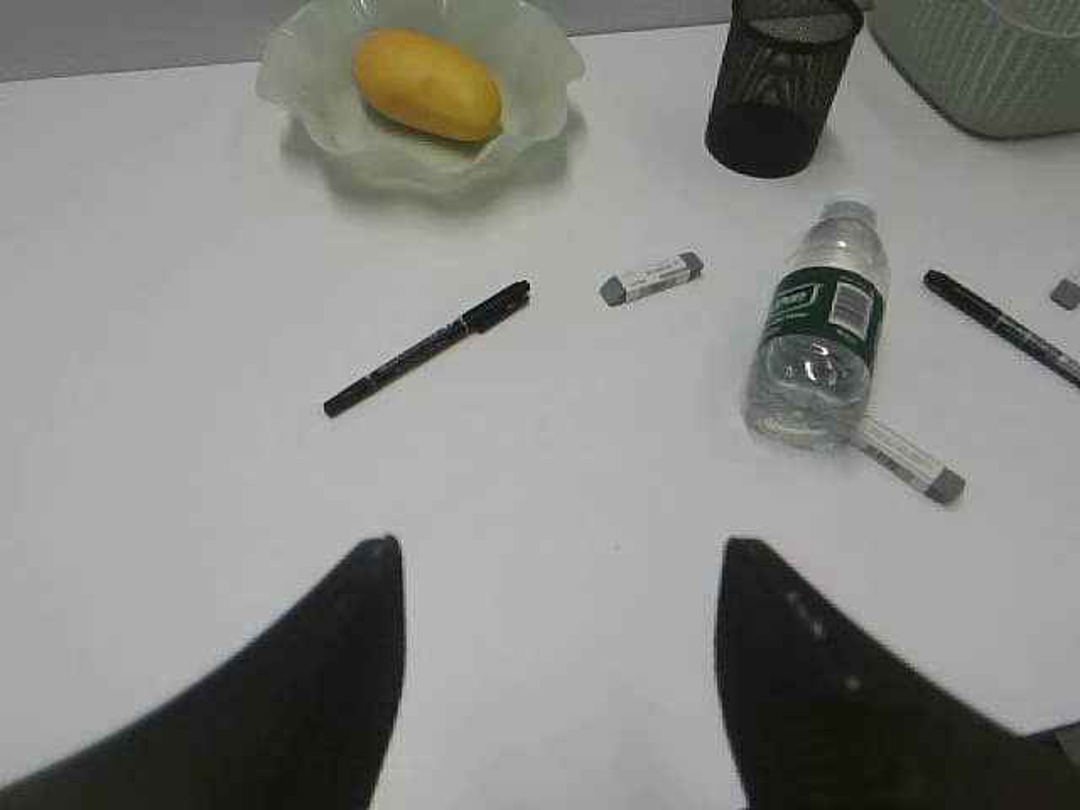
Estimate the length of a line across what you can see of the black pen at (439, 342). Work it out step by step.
Real span: about 13.9 cm
Opposite edges: (326, 413), (528, 288)
Span in pixels = sqrt((528 - 326)^2 + (413 - 288)^2) = 238 px
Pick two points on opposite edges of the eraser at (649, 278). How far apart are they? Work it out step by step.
Real span: about 6.8 cm
Opposite edges: (600, 295), (701, 262)
Span in pixels = sqrt((701 - 600)^2 + (295 - 262)^2) = 106 px
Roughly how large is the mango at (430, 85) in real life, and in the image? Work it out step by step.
Real span: about 10.7 cm
Opposite edges: (355, 59), (500, 110)
Span in pixels = sqrt((500 - 355)^2 + (110 - 59)^2) = 154 px
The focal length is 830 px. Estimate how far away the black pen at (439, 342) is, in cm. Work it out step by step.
Depth = focal length * real span / span in pixels = 830 * 13.9 / 238 = 48.5 cm
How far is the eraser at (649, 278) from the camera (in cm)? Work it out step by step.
Depth = focal length * real span / span in pixels = 830 * 6.8 / 106 = 53.2 cm
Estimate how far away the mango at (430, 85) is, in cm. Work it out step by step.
Depth = focal length * real span / span in pixels = 830 * 10.7 / 154 = 57.7 cm
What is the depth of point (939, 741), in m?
0.070
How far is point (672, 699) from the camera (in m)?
0.357
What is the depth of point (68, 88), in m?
0.619
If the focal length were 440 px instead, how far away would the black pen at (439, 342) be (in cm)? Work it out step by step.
Depth = focal length * real span / span in pixels = 440 * 13.9 / 238 = 25.7 cm
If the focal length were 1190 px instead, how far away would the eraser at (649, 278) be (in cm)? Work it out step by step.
Depth = focal length * real span / span in pixels = 1190 * 6.8 / 106 = 76.3 cm
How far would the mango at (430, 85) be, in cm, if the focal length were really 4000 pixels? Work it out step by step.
Depth = focal length * real span / span in pixels = 4000 * 10.7 / 154 = 277.9 cm
